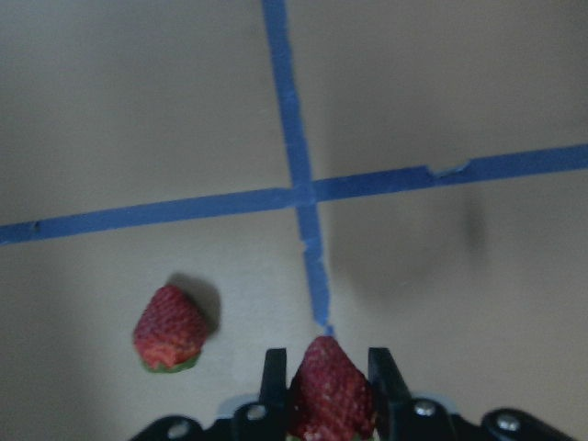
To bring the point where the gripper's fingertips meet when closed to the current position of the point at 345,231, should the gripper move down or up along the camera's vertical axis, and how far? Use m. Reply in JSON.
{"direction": "up", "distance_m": 0.053}

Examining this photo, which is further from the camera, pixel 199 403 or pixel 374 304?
pixel 199 403

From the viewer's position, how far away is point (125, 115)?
196 mm

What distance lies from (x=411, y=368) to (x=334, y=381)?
0.078 metres

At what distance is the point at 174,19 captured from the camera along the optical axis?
0.184 meters

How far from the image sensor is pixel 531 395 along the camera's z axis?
190mm

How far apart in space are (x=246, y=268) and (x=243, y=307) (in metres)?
0.019

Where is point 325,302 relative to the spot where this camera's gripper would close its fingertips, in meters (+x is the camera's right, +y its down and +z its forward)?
(0.002, -0.020, 0.037)

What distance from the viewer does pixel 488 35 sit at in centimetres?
16.6

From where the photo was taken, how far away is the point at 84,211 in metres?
0.209

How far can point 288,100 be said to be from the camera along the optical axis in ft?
0.600

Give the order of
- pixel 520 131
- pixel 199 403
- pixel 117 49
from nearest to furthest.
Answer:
pixel 520 131, pixel 117 49, pixel 199 403

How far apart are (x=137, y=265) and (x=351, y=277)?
104 millimetres

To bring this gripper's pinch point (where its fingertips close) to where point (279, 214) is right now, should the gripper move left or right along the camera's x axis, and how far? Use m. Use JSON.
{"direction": "left", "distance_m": 0.019}

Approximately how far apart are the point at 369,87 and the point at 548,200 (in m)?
0.086

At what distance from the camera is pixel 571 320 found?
181 mm

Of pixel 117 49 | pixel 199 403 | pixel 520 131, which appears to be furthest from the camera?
pixel 199 403

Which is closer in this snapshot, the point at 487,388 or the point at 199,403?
the point at 487,388

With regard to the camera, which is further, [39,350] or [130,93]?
[39,350]

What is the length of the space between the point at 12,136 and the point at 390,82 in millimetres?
181

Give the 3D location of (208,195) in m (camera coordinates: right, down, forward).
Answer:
(-0.040, -0.012, 0.197)

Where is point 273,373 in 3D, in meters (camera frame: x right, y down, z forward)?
(-0.007, 0.049, 0.138)

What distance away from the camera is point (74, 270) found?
21.6cm

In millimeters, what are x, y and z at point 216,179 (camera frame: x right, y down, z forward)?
(-36, -19, 195)

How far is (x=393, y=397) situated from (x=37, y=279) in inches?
7.51

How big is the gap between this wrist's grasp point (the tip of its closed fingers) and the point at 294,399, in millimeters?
29

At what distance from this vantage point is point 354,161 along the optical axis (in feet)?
0.601
